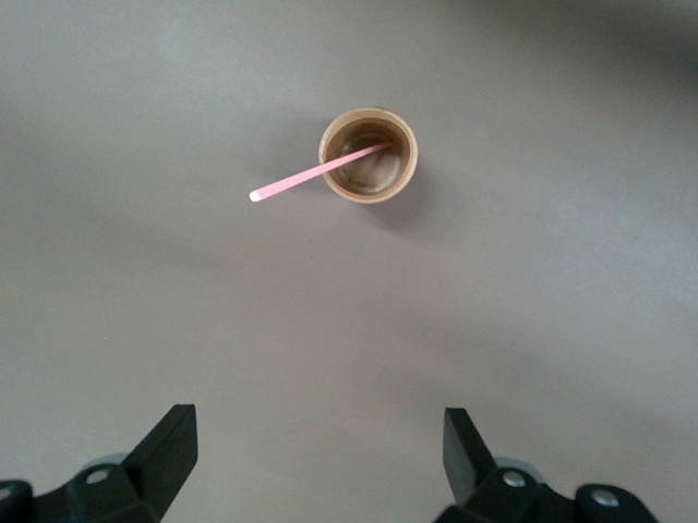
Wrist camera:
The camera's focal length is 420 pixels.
Is the tan cup to your left, gripper-wise?
No
Along the approach axis, how far is the tan cup ahead of the jaws? (in centimetres) Number only.
31.7
The tan cup: how far above or below the gripper axis, as the wrist camera sees it? (in centimetres)
up by 11.5
